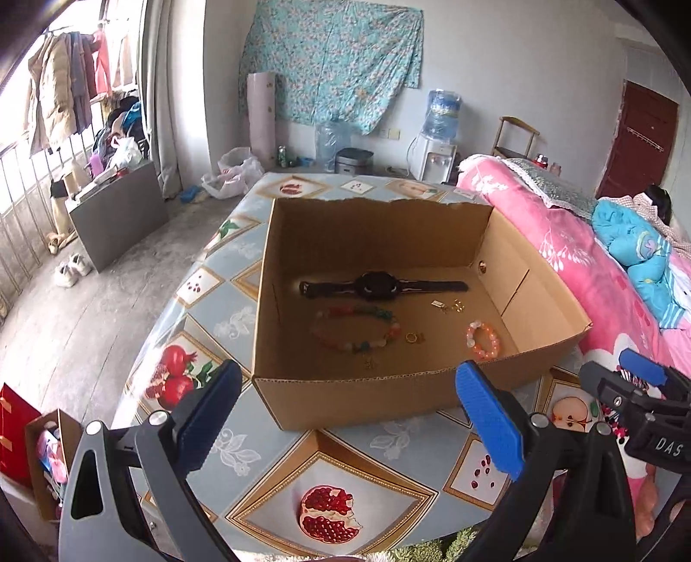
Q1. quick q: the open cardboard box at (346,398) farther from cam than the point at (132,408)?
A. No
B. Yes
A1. A

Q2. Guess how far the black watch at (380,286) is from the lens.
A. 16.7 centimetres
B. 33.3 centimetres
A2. B

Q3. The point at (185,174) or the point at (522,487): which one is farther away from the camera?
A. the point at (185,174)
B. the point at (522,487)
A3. A

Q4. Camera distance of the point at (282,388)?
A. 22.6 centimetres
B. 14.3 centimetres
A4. B

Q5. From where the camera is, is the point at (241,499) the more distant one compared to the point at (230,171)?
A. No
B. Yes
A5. A

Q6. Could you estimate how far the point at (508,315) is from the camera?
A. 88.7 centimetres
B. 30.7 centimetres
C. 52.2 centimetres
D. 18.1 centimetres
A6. B

